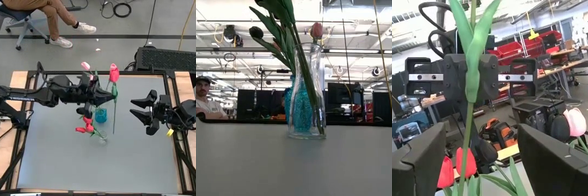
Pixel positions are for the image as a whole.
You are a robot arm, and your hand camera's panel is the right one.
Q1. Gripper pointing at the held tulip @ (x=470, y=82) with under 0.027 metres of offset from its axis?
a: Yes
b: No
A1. a

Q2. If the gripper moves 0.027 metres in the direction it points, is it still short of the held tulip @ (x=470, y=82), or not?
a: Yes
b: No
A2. a

